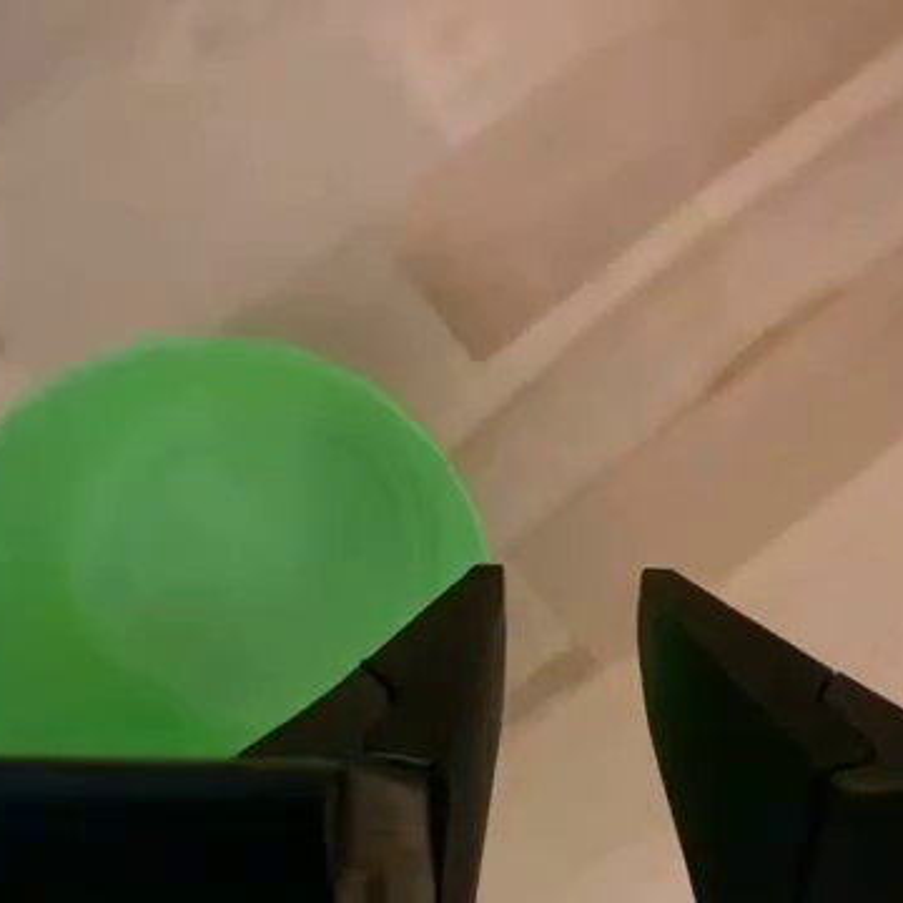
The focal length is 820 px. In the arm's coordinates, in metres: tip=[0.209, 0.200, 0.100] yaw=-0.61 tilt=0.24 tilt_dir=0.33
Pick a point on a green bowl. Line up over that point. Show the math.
Green bowl: at (211, 525)
Going straight down, the gripper lands at: (475, 471)
Gap right in the picture ~ -0.065 m
Gap up in the picture ~ -0.009 m
Picture right, in the arm's axes = (cos(yaw), sin(yaw)) = (cos(-0.61), sin(-0.61)) = (0.820, -0.573)
Picture up, in the arm's axes = (-sin(yaw), cos(yaw)) = (0.573, 0.820)
Move = gap right * picture right + gap up * picture up = -0.065 * (0.820, -0.573) + (-0.009) * (0.573, 0.820) = (-0.058, 0.030) m
Goal = tip + move = (0.209, 0.200) + (-0.058, 0.030) = (0.151, 0.230) m
Length of the move = sqrt((-0.058)**2 + 0.030**2) = 0.065 m
Lined up to begin with (within 0.02 m)? 0.065 >= 0.02, so no
